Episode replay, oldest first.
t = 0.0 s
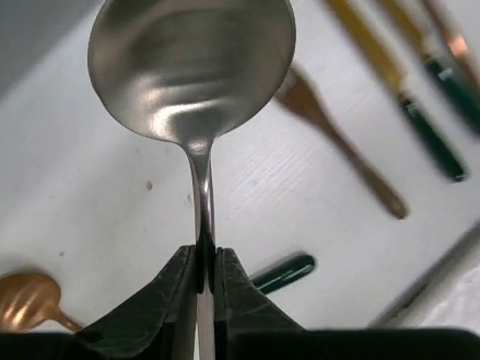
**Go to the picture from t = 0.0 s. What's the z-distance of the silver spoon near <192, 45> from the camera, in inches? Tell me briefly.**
The camera is 4.3 inches from the silver spoon near <192, 45>.

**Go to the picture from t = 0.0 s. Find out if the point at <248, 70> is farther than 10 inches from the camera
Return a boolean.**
false

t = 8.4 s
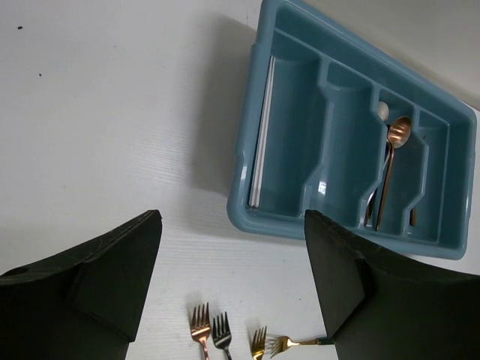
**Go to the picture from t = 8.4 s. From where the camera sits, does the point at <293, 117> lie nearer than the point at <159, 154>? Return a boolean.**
false

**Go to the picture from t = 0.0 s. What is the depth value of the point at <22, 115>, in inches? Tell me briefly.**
Approximately 9.4 inches.

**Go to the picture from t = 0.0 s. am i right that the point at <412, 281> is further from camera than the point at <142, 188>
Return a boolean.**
true

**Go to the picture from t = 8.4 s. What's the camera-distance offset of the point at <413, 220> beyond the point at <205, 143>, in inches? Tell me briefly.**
It's 7.4 inches farther away.

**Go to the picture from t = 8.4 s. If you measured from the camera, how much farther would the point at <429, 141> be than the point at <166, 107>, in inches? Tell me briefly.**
9.3 inches, approximately.

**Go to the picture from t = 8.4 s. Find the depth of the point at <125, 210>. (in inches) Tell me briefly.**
13.9 inches from the camera.

